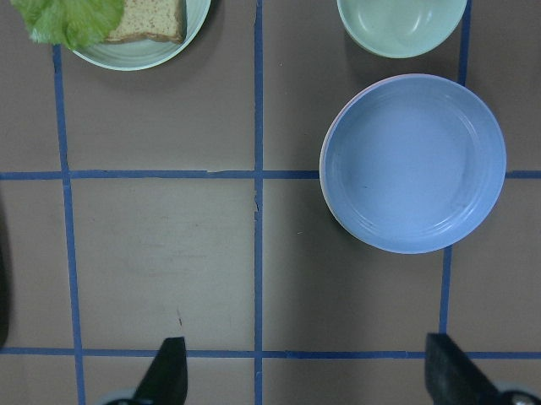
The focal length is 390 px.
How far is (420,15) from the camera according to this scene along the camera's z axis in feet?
1.457

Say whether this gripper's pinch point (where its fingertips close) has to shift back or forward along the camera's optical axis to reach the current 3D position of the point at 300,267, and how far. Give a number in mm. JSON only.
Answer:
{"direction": "forward", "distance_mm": 340}

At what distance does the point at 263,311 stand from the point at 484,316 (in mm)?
288

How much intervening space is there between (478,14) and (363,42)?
152 mm

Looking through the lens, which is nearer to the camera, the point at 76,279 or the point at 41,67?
the point at 41,67

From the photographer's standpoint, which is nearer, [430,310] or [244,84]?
[244,84]

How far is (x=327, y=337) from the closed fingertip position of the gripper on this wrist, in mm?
376

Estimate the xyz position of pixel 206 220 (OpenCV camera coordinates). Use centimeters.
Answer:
(-8.5, 2.4, 49.3)

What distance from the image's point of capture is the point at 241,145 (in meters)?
0.479

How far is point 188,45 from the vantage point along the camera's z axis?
1.518 ft

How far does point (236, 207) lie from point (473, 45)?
1.128ft

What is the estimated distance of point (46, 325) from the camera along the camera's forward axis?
0.516 metres

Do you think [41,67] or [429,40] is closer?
[429,40]

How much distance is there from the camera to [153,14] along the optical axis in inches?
17.05

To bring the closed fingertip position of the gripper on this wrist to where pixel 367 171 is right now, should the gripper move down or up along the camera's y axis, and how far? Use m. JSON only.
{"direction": "up", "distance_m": 0.095}

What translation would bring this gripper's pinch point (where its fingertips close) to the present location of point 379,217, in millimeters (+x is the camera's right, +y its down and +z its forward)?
(118, -39, 318)

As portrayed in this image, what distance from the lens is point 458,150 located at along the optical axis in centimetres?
46.4

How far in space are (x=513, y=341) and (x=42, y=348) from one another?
62.4 cm

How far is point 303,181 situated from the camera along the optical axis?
1.593 feet

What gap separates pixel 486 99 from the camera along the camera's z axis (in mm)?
470

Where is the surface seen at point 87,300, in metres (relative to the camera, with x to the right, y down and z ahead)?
(-0.244, 0.130, 0.510)

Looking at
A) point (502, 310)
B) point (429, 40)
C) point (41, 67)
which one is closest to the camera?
point (429, 40)

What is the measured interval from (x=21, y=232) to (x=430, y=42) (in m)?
0.543

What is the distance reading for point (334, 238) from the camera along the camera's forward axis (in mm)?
495

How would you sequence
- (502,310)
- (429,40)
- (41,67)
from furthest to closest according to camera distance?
1. (502,310)
2. (41,67)
3. (429,40)

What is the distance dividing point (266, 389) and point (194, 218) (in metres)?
0.249

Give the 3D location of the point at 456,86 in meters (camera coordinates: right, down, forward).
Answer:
(0.199, -0.126, 0.425)
